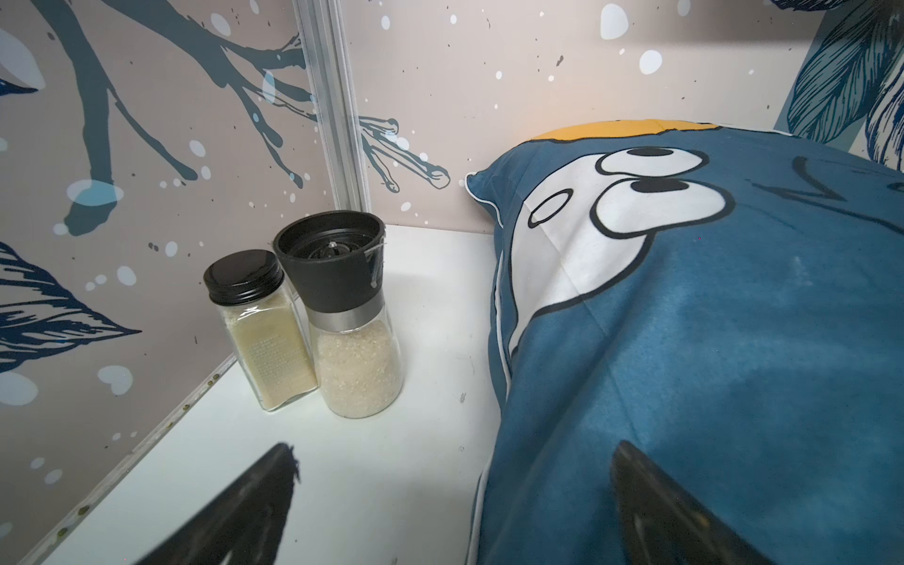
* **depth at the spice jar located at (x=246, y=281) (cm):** 18.5
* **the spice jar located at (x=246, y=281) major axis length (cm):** 10.6
